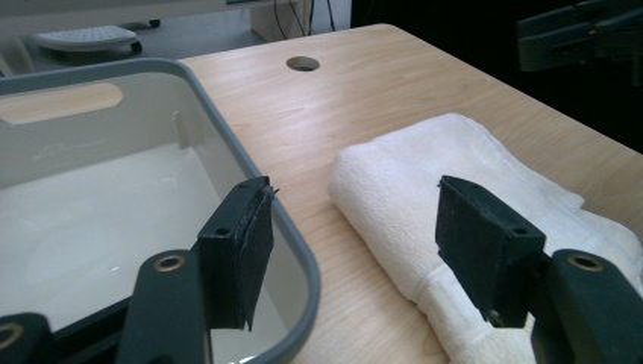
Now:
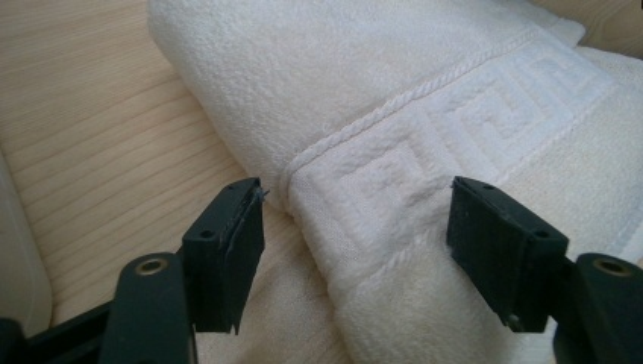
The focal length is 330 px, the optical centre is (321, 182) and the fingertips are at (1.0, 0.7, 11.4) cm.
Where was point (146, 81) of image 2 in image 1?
[313, 210]
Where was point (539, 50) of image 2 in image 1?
[554, 215]
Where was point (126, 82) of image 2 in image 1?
[302, 210]
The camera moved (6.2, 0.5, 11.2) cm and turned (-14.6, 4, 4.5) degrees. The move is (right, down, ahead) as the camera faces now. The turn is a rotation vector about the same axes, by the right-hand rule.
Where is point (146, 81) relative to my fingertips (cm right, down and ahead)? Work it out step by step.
Same point in image 1: (313, 210)
Lens distortion: small
With the camera's turn undone = (313, 210) rotated by (14.6, -4, -4.5) degrees = (288, 127)
Parallax in x = 288 − 146 = 142 px
Pixels from centre = 288 − 321 = -33 px
Depth = (focal length × move right − pixels from centre × move ahead) ÷ parallax = (330 × 6.2 − (-33) × 11.2) ÷ 142 = (2046 − (-369.6)) ÷ 142 = 2415.6 ÷ 142 = 17.0 cm
Right of the camera = (x − centre x) × depth ÷ focal length = (146 − 321) × 17.0 ÷ 330 = -9.0 cm
Down from the camera = (y − centre y) × depth ÷ focal length = (81 − 182) × 17.0 ÷ 330 = -5.2 cm
Offset = (right, down, depth) − fingertips = (-9.0, -5.2, 17.0) − (1.0, 0.7, 11.4) = (-10.0, -5.9, 5.6) cm
Between the fingers? no
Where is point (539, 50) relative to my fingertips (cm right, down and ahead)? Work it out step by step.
Same point in image 1: (554, 215)
Lens distortion: small
With the camera's turn undone = (554, 215) rotated by (14.6, -4, -4.5) degrees = (522, 114)
Parallax in y = 114 − 50 = 64 px
Pixels from centre = 114 − 182 = -68 px
Depth = (focal length × move down − pixels from centre × move ahead) ÷ parallax = (330 × 0.5 − (-68) × 11.2) ÷ 64 = (165 − (-761.6)) ÷ 64 = 926.6 ÷ 64 = 14.5 cm
Right of the camera = (x − centre x) × depth ÷ focal length = (539 − 321) × 14.5 ÷ 330 = 9.6 cm
Down from the camera = (y − centre y) × depth ÷ focal length = (50 − 182) × 14.5 ÷ 330 = -5.8 cm
Offset = (right, down, depth) − fingertips = (9.6, -5.8, 14.5) − (1.0, 0.7, 11.4) = (8.6, -6.5, 3.1) cm
Between the fingers? no
